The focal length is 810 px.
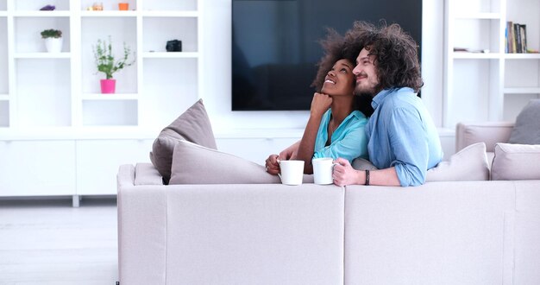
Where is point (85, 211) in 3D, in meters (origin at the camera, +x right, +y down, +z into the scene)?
(-1.28, 0.48, 5.64)

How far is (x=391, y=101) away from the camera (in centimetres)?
275

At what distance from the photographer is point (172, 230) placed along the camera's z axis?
2572 millimetres

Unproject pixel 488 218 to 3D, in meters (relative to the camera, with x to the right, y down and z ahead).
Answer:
(0.73, 0.25, 2.70)

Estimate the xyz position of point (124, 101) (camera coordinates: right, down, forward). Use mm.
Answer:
(-1105, -312, 6191)

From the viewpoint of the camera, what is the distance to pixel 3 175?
566cm

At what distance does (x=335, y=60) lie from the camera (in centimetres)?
322

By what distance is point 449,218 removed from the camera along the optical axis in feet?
8.80

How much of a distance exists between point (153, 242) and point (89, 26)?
3856mm

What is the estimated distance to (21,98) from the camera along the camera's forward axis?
6.10 m

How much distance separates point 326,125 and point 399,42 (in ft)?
2.00

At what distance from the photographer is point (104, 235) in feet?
15.8

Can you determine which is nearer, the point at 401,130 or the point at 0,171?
the point at 401,130

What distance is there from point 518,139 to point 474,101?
1.28 metres

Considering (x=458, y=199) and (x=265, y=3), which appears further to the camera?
(x=265, y=3)

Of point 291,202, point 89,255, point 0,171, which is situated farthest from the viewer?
point 0,171

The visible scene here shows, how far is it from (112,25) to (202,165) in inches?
145

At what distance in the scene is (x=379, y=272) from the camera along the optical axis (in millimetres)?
2672

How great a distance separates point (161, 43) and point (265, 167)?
358cm

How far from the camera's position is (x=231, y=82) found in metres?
6.16

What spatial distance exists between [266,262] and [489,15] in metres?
4.18

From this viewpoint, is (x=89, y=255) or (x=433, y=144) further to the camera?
(x=89, y=255)

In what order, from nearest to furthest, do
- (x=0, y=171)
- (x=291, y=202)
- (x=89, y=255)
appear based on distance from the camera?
(x=291, y=202), (x=89, y=255), (x=0, y=171)
